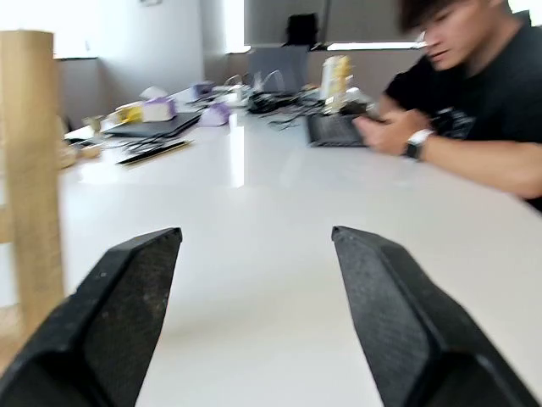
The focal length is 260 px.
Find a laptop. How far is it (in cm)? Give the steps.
Location: (121, 131)
Edge pixels: (116, 136), (198, 120)
Size in pixels = sqrt((198 - 116)^2 + (136 - 120)^2) = 84 px
Real size ≈ 24.1 cm
Distance from the camera = focal length * real size / size in pixels = 260 * 24.1 / 84 = 74.6 cm
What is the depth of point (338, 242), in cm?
9.8
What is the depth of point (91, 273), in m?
0.064
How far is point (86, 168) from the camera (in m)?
0.537
